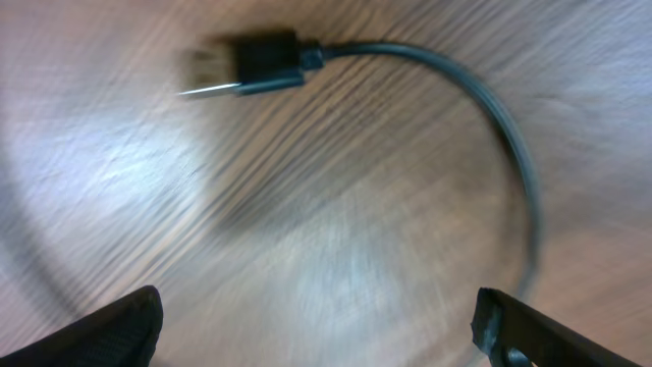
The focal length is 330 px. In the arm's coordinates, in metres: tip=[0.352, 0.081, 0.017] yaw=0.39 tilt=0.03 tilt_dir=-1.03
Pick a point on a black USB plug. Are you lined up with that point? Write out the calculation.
Black USB plug: at (252, 64)
Going straight down, the gripper lands at: (322, 247)
Error right in the picture: about -0.020 m
Error up in the picture: about 0.062 m
Picture right, in the arm's axes = (cos(yaw), sin(yaw)) = (cos(0.39), sin(0.39)) = (0.925, 0.380)
Picture up, in the arm's axes = (-sin(yaw), cos(yaw)) = (-0.380, 0.925)
Move = error right * picture right + error up * picture up = -0.020 * (0.925, 0.380) + 0.062 * (-0.380, 0.925) = (-0.042, 0.050) m
Goal = tip + move = (0.352, 0.081) + (-0.042, 0.050) = (0.310, 0.131) m
Length of the move = sqrt((-0.042)^2 + 0.050^2) = 0.065 m
Lined up (within 0.02 m)? 0.065 >= 0.02, so no
